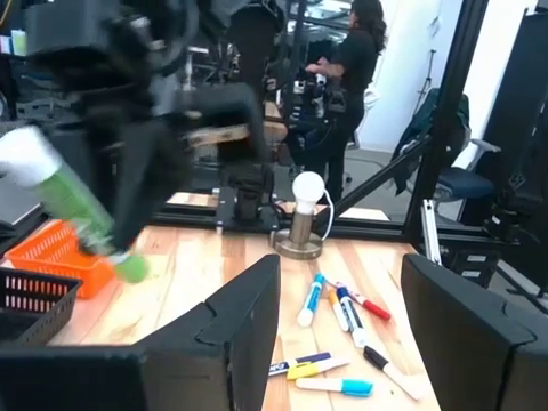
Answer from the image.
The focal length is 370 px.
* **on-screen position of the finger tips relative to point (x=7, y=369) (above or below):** above
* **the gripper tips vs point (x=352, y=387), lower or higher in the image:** higher
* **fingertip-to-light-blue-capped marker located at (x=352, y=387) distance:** 0.354 m
